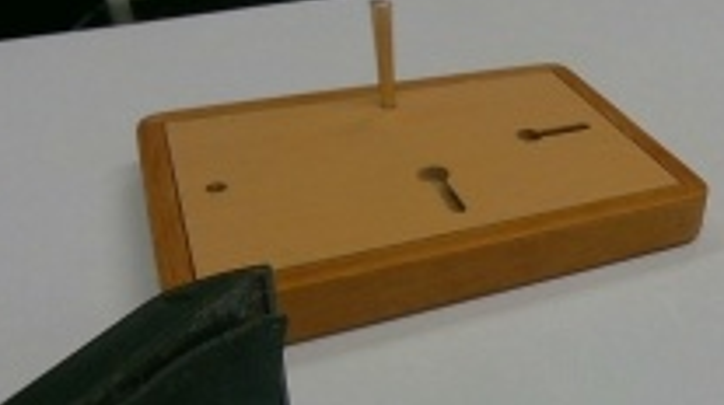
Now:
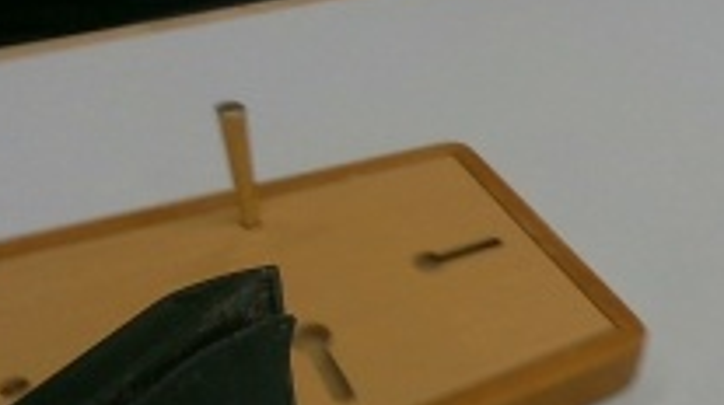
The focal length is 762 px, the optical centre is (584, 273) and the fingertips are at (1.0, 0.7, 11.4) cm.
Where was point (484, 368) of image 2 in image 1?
[570, 200]
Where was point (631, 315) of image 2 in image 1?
[695, 177]
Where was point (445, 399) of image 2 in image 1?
[538, 216]
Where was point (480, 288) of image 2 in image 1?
[570, 153]
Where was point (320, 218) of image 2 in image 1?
[443, 105]
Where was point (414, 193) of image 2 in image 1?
[519, 93]
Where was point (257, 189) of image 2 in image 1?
[395, 85]
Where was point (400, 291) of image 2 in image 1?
[505, 151]
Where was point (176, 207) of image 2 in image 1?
[333, 93]
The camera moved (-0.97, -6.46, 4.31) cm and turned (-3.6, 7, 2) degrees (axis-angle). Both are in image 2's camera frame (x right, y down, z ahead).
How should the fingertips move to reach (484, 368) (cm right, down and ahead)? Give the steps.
Same point in image 1: (570, 200)
Lens distortion: small
Corrected for the turn = (570, 200) rotated by (3.6, -7, -2) degrees = (472, 152)
Parallax in y = 152 - 368 = -216 px
Pixels from centre = 152 - 273 = -121 px
Depth = (focal length * move down - pixels from centre * move ahead) / parallax = (762 * (-6.46) - (-121) * 4.31) / (-216) = (-4922.52 - (-521.51)) / (-216) = -4401.01 / (-216) = 20.4 cm
Right of the camera = (x - centre x) * depth / focal length = (484 - 584) * 20.4 / 762 = -2.7 cm
Down from the camera = (y - centre y) * depth / focal length = (368 - 273) * 20.4 / 762 = 2.5 cm
Offset = (right, down, depth) - fingertips = (-2.7, 2.5, 20.4) - (1.0, 0.7, 11.4) = (-3.7, 1.8, 9.0) cm
Would closing now pinch that exact spot? no
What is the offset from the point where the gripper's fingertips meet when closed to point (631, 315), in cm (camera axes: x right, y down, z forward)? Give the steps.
Same point in image 1: (695, 177)
Lens distortion: small
Corrected for the turn = (695, 177) rotated by (3.6, -7, -2) degrees = (598, 127)
Parallax in y = 127 - 315 = -188 px
Pixels from centre = 127 - 273 = -146 px
Depth = (focal length * move down - pixels from centre * move ahead) / parallax = (762 * (-6.46) - (-146) * 4.31) / (-188) = (-4922.52 - (-629.26)) / (-188) = -4293.26 / (-188) = 22.8 cm
Right of the camera = (x - centre x) * depth / focal length = (631 - 584) * 22.8 / 762 = 1.4 cm
Down from the camera = (y - centre y) * depth / focal length = (315 - 273) * 22.8 / 762 = 1.3 cm
Offset = (right, down, depth) - fingertips = (1.4, 1.3, 22.8) - (1.0, 0.7, 11.4) = (0.4, 0.6, 11.4) cm
Would closing now pinch that exact spot? no
